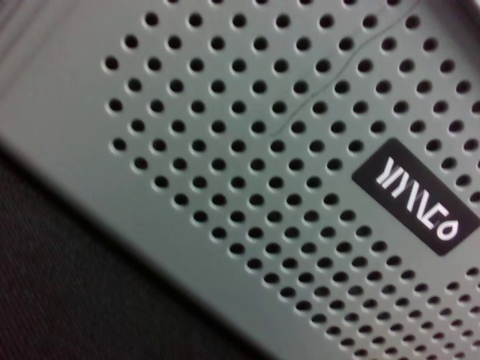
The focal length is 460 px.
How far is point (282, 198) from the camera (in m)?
0.167
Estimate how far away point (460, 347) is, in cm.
20.5
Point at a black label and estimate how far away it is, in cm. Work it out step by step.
Pixel: (394, 176)
Edges: (397, 218), (436, 178)
Size in pixels = √((436 - 397)² + (218 - 178)²) = 56 px
Real size ≈ 2.0 cm
Depth = focal length · real size / size in pixels = 460 · 2.0 / 56 = 16.4 cm
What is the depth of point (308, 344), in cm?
19.3
